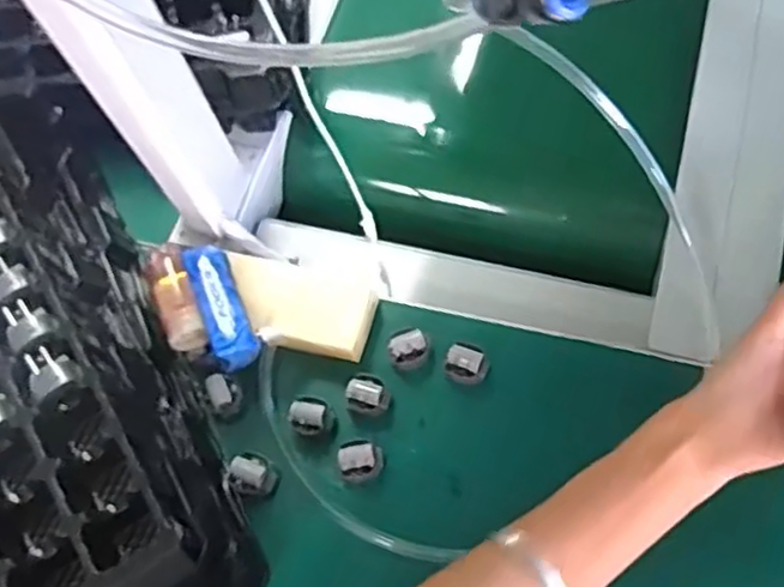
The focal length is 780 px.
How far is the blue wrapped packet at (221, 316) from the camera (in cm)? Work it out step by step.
Edges: (194, 247), (242, 370)
Actual size ≈ 8.3 cm
Apparent size = √((242 - 194)² + (370 - 247)²) = 132 px
Distance = focal length × actual size / apparent size = 780 × 8.3 / 132 = 49.0 cm
